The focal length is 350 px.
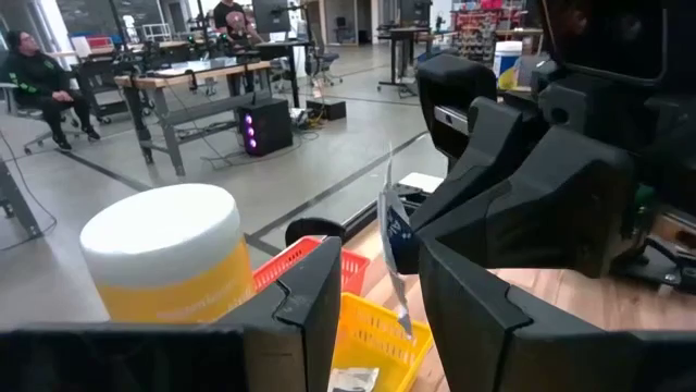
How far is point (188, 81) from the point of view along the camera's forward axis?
10.195 feet

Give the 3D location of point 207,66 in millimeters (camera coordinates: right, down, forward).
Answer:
(-1348, -1241, 3296)

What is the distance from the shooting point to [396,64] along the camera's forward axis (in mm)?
6014

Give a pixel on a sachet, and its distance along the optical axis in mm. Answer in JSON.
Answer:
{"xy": [397, 245], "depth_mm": 139}

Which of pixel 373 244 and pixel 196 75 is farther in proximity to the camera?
pixel 196 75

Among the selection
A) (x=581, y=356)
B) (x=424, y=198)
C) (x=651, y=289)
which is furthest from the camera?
(x=424, y=198)

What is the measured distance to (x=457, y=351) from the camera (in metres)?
0.078

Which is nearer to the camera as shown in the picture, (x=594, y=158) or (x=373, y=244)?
(x=594, y=158)

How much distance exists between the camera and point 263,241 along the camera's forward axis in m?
2.225

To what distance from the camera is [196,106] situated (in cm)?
327.5

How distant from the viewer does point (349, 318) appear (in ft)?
1.336

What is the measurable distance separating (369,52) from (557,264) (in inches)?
263.59

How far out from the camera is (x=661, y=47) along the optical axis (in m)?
0.110

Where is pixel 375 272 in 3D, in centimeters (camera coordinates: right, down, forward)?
(3.8, 11.2, 53.4)

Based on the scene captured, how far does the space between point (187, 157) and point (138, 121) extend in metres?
0.567

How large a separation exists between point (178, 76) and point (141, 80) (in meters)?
0.304

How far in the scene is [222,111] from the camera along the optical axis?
3426 mm

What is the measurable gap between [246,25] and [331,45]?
2.076 m
